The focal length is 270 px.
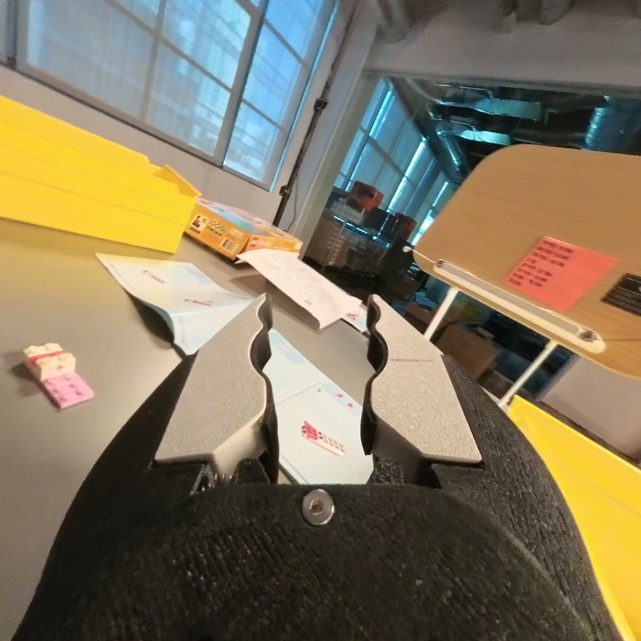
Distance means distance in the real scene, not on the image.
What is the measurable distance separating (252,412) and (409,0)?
13.507 ft

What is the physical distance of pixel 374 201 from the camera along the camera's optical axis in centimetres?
418.7

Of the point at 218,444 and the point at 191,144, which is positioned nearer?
the point at 218,444

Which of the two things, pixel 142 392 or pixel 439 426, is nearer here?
pixel 439 426

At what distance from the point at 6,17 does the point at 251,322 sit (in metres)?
3.15

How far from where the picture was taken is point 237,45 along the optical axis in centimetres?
255.3

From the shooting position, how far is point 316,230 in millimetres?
4002

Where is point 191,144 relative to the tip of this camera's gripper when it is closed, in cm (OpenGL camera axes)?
(-131.1, 177.1, -257.2)

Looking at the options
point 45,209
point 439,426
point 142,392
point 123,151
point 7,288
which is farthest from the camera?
point 123,151

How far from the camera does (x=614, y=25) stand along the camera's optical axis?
73.64 inches

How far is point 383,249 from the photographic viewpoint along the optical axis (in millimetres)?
4796

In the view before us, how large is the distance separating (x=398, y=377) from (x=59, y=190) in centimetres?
43.0

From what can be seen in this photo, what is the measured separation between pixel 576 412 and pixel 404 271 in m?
2.59

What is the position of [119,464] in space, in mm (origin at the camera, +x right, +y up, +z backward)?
(-46, -33, -61)

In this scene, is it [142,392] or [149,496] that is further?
[142,392]

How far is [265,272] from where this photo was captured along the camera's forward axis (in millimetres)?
444

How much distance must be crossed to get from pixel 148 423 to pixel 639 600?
0.32m

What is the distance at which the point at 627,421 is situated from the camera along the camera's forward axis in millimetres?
2804

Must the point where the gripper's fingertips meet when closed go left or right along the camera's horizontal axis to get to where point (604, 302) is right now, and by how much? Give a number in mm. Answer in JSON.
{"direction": "right", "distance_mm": 315}

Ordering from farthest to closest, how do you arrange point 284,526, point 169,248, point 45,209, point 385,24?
point 385,24 → point 169,248 → point 45,209 → point 284,526

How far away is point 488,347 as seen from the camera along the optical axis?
2499mm

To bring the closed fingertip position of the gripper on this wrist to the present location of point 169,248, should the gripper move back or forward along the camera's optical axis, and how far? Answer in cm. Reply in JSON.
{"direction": "forward", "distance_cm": 26.6}

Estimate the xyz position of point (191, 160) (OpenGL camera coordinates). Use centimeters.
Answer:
(-131.1, 163.0, -273.9)

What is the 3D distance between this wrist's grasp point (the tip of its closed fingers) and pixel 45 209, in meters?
0.38

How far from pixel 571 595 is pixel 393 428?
37mm

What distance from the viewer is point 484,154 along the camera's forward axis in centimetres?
442.0

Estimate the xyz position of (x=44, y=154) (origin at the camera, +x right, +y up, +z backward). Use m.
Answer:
(-0.293, 0.176, -0.286)
